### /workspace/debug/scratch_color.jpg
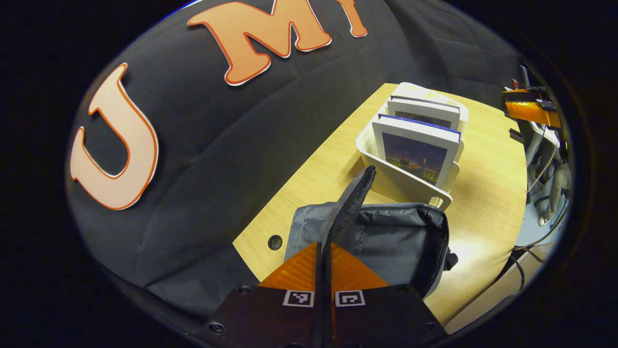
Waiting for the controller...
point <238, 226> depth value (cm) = 48.8
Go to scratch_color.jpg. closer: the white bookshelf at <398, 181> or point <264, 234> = white bookshelf at <398, 181>
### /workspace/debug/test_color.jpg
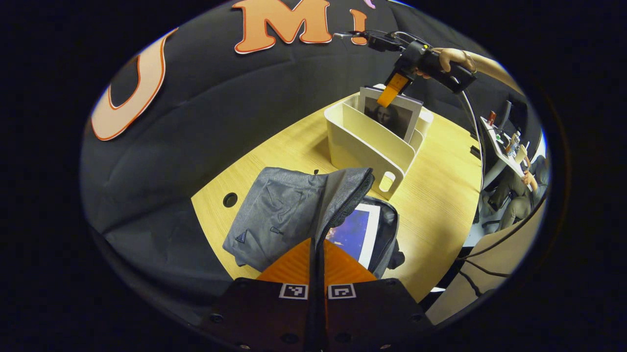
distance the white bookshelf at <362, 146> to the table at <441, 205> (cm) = 31.4
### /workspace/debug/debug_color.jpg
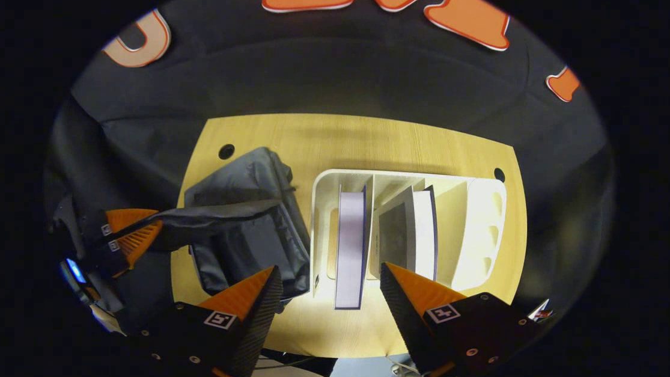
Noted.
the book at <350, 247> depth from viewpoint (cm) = 20.5
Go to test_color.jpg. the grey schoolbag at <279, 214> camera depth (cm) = 35.4
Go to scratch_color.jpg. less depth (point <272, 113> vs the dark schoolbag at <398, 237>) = dark schoolbag at <398, 237>
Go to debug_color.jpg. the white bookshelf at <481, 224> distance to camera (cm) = 27.6
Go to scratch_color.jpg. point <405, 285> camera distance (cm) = 5.9
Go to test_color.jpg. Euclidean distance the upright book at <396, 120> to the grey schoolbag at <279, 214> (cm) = 37.5
